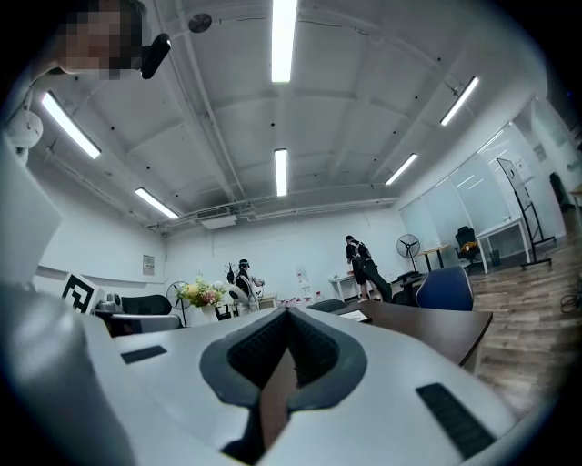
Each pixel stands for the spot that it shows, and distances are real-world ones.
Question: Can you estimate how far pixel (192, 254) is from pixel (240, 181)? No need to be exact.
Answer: about 2.4 m

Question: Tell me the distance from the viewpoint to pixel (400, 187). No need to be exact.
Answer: about 3.7 m

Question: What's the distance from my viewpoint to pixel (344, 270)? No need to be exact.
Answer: about 3.5 m

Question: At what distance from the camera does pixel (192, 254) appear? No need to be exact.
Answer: about 3.4 m

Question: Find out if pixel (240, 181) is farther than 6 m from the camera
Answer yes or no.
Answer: no

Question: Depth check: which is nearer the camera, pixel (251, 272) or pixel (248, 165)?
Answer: pixel (248, 165)

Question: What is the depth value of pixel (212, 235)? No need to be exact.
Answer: about 3.6 m

